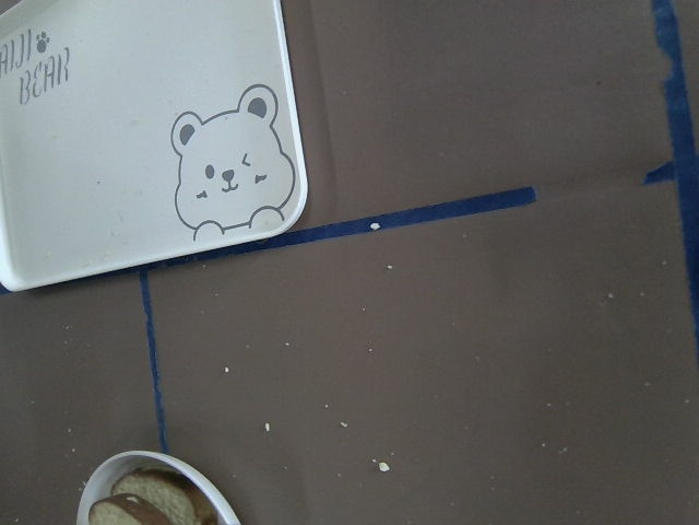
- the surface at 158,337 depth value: 431mm.
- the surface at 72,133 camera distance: 466mm.
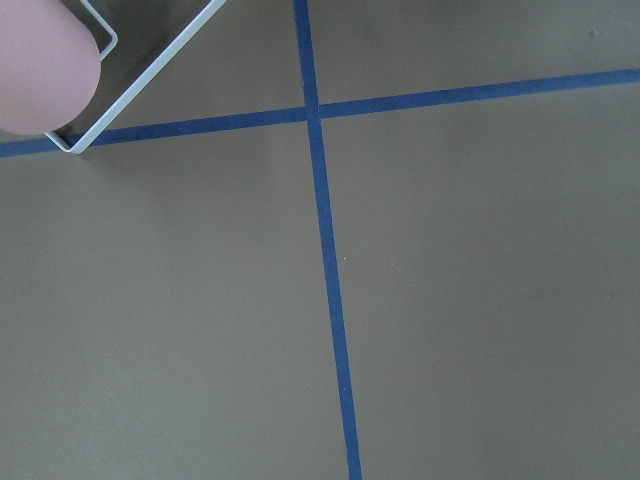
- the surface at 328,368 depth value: 354mm.
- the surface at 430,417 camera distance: 359mm.
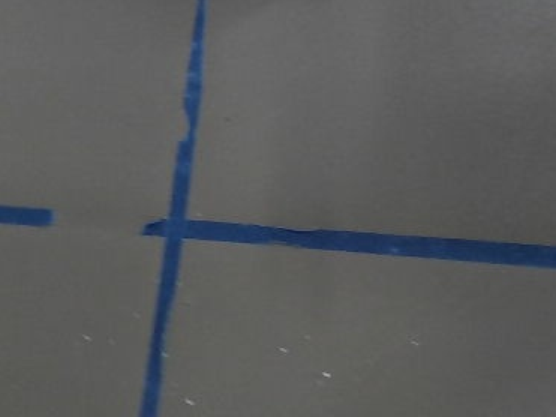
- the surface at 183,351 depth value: 347mm.
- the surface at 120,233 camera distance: 369mm.
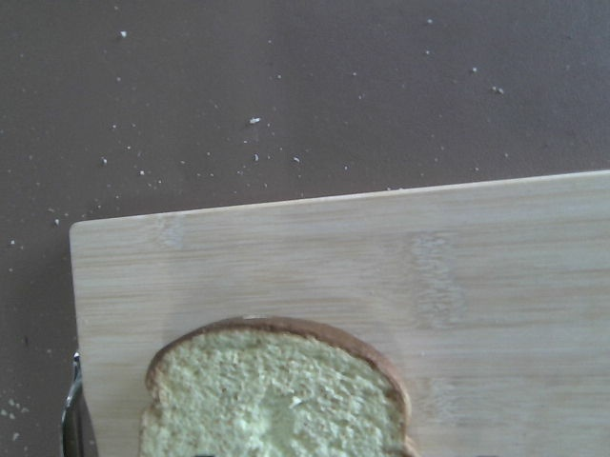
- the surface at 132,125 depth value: 216mm.
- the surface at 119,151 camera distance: 218mm.
